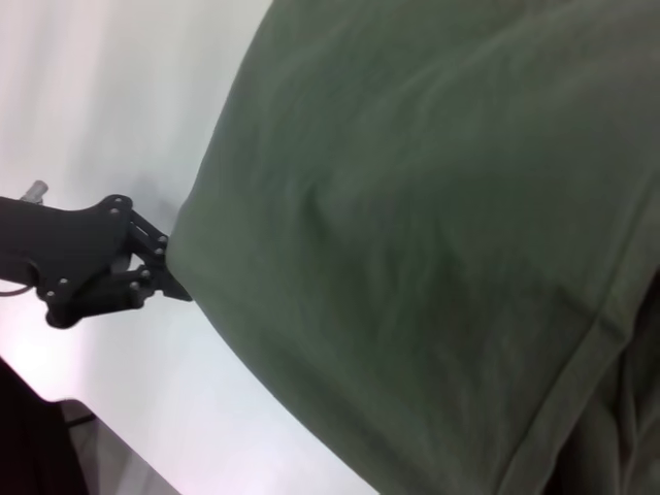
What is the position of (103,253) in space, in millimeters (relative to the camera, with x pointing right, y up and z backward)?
(-120, -2, -323)

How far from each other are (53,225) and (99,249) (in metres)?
0.03

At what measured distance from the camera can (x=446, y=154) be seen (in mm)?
273

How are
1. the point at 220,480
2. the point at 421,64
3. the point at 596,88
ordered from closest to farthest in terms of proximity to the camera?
the point at 596,88
the point at 421,64
the point at 220,480

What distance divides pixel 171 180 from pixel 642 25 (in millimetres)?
284

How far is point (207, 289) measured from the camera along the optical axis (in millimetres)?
320

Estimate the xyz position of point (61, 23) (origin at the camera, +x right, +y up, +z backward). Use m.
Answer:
(-0.226, 0.186, -0.518)

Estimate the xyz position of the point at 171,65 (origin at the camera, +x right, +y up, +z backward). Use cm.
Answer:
(-10.9, 12.2, -41.6)

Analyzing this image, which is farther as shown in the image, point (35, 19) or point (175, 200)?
point (35, 19)

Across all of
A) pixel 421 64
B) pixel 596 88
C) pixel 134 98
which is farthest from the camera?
pixel 134 98

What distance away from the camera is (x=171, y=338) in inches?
15.80

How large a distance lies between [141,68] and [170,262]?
17.7cm

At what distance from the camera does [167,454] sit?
15.65 inches

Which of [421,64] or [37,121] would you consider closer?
[421,64]

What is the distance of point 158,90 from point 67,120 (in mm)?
122

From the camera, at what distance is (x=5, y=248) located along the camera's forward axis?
1.042 ft

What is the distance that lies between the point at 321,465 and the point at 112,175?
261 millimetres

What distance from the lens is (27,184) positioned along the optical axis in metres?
0.54

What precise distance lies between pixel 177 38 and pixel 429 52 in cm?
19.6

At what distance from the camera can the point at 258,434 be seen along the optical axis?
34.8 cm

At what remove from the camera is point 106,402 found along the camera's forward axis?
1.449 feet

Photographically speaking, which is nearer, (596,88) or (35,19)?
(596,88)

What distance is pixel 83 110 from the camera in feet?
1.60
